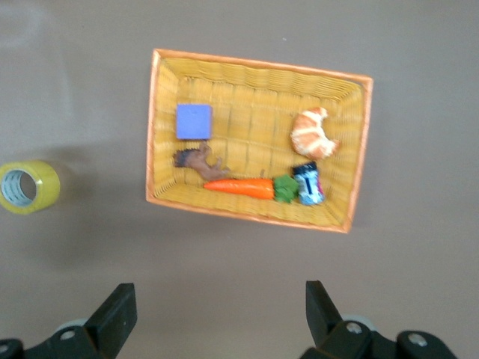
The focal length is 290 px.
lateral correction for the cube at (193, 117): left
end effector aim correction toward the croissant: right: 0.145 metres, then up: 0.084 metres
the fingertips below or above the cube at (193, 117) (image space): below
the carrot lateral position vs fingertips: right: 0.038 metres
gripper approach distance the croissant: 0.383 metres
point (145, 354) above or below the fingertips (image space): below
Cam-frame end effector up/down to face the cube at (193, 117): up
